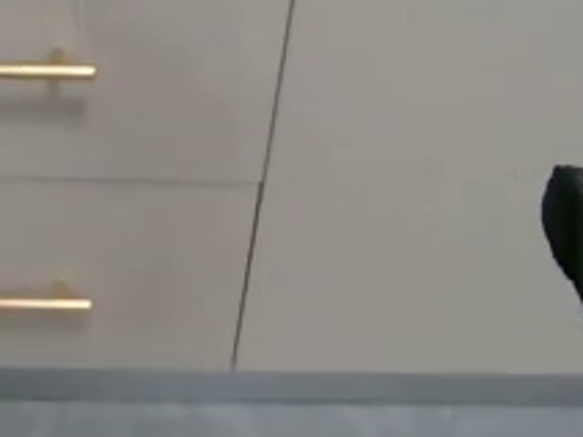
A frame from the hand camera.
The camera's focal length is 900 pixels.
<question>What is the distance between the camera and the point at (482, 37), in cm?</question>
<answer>72.0 centimetres</answer>
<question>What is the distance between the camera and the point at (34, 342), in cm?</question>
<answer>86.6 centimetres</answer>
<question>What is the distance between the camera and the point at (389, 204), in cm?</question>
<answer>81.6 centimetres</answer>
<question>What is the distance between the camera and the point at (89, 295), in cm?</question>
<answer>82.8 centimetres</answer>
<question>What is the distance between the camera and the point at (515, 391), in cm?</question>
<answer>100.7 centimetres</answer>
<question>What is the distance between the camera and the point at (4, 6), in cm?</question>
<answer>61.6 centimetres</answer>
